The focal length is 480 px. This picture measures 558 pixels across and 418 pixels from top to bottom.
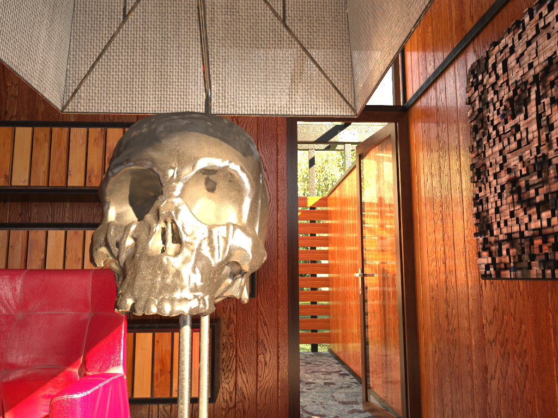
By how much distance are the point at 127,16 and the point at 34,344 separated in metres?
1.54

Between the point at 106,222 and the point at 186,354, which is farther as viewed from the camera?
the point at 186,354

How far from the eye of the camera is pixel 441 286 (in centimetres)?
243

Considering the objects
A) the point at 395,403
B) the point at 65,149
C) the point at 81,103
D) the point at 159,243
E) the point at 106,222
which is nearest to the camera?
the point at 159,243

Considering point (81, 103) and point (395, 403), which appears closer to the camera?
point (81, 103)

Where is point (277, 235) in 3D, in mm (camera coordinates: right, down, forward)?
(-8, 155, 2838)

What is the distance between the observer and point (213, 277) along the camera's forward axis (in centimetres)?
29

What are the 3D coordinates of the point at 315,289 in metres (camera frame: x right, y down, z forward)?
(0.45, 1.02, 6.06)

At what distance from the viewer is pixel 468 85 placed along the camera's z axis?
77.6 inches

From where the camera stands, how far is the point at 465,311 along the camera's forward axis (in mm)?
2159

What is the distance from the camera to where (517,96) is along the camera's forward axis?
161cm

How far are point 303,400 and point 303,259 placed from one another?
257 cm

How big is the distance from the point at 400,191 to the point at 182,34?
8.33ft

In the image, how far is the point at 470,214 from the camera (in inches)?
83.0

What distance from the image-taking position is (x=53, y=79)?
1.58 feet

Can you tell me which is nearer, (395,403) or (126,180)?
(126,180)

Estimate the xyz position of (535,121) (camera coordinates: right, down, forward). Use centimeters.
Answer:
(79, -27, 150)

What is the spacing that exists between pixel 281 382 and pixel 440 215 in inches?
50.0

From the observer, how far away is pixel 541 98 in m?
1.47

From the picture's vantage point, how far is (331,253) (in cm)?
587

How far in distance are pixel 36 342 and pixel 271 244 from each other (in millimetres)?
1432

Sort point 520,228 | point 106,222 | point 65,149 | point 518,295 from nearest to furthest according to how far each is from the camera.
point 106,222 < point 520,228 < point 518,295 < point 65,149

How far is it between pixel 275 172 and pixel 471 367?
4.84 ft
